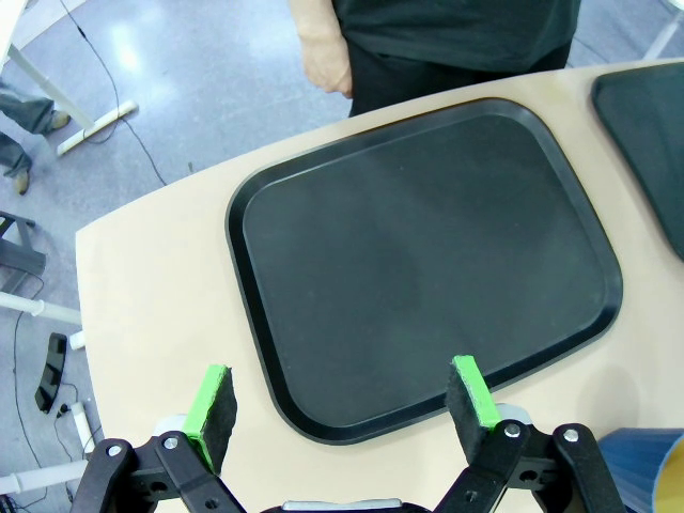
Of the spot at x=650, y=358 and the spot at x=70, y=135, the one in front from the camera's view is the spot at x=650, y=358.
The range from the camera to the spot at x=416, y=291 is 33 centimeters.
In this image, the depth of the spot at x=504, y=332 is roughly 31 centimeters.
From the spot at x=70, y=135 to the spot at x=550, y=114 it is 207 centimeters.
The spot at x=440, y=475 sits 29 centimeters from the camera.
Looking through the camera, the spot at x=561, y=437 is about 8 centimeters away.
